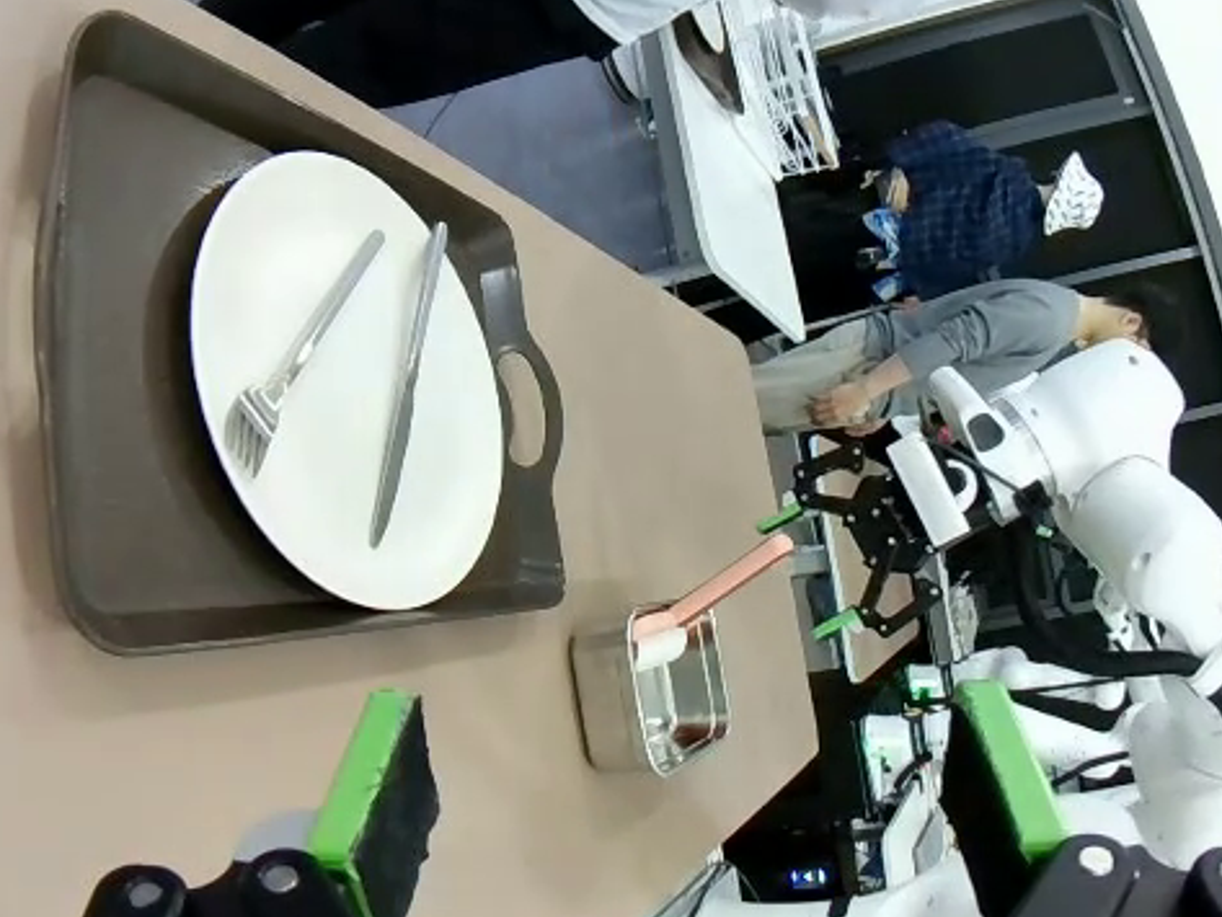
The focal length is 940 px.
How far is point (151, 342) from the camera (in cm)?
37.4
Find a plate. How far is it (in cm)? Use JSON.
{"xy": [285, 228], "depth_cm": 46.0}
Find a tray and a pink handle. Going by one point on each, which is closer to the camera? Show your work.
Tray: pixel (166, 569), depth ~ 35.9 cm
Pink handle: pixel (778, 543), depth ~ 70.2 cm
Comparison: 35.9 < 70.2
Closer: tray
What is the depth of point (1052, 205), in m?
2.846
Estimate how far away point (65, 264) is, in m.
0.334
